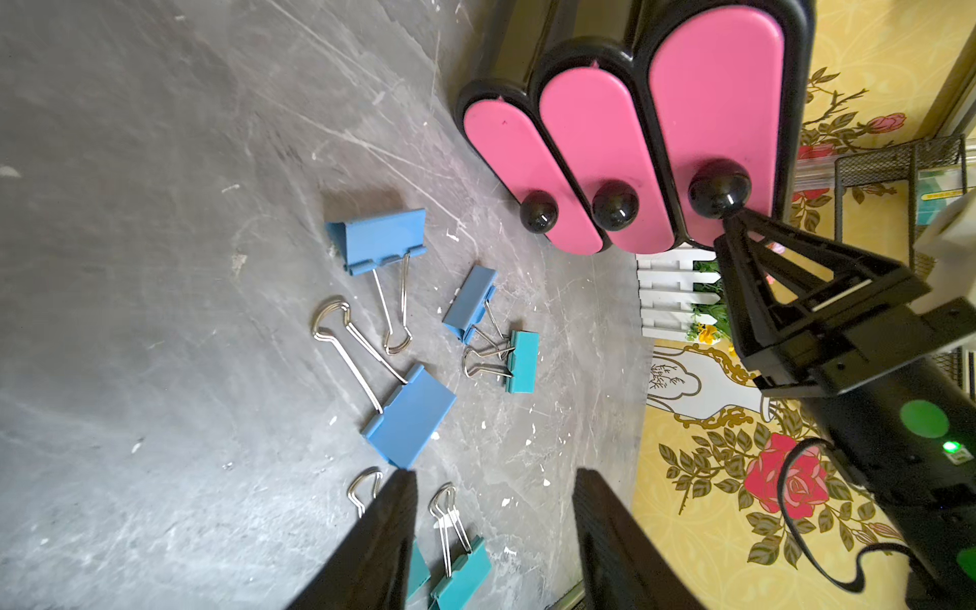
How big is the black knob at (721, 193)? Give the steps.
Physical size ≈ 3.0 cm
Opposite edges: (704, 165), (733, 212)
Size in pixels = √((733 − 704)² + (212 − 165)²) = 55 px
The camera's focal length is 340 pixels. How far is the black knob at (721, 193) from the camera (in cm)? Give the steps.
Distance = focal length × physical size / size in pixels = 340 × 3.0 / 55 = 18.5 cm
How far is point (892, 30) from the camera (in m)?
0.435
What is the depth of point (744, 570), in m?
0.590
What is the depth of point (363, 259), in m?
0.176
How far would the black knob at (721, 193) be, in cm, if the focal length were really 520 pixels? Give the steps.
Distance = focal length × physical size / size in pixels = 520 × 3.0 / 55 = 28.4 cm
